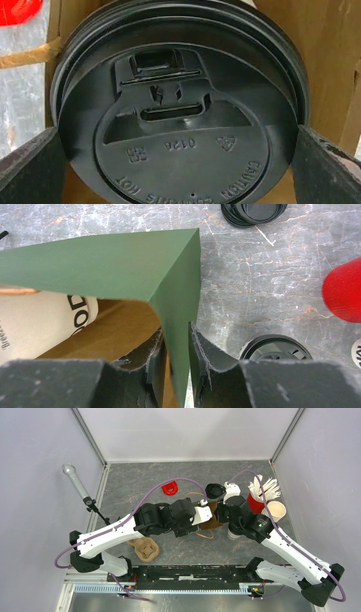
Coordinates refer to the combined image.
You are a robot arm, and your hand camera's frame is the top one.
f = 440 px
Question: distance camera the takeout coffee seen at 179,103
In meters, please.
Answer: 0.135 meters.

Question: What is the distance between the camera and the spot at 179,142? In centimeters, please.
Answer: 14.3 centimeters.

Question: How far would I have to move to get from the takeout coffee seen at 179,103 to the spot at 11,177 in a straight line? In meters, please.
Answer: 0.054 meters.

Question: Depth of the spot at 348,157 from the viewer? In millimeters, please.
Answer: 112 millimeters.

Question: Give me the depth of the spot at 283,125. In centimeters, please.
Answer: 13.8 centimeters.

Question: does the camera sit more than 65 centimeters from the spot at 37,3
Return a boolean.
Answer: False

